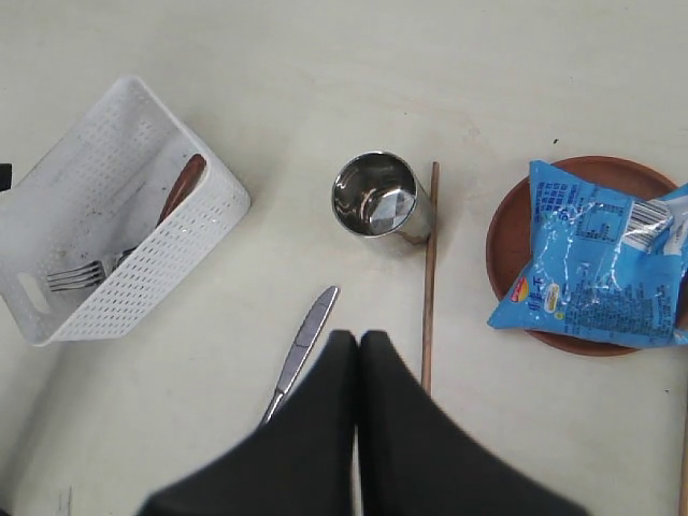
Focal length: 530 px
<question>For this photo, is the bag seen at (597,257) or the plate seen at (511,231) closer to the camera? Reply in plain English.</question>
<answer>In the depth comparison of the bag seen at (597,257) and the plate seen at (511,231), the closer one is the bag.</answer>
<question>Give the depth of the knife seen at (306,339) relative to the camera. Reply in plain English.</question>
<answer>The knife seen at (306,339) is at a depth of 46.2 cm.</answer>
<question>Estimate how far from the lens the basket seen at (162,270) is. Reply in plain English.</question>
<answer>The basket seen at (162,270) has a depth from the camera of 47.8 cm.</answer>
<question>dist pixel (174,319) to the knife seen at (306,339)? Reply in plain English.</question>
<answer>Measured point to point, pixel (174,319) and the knife seen at (306,339) are 14.0 cm apart.</answer>
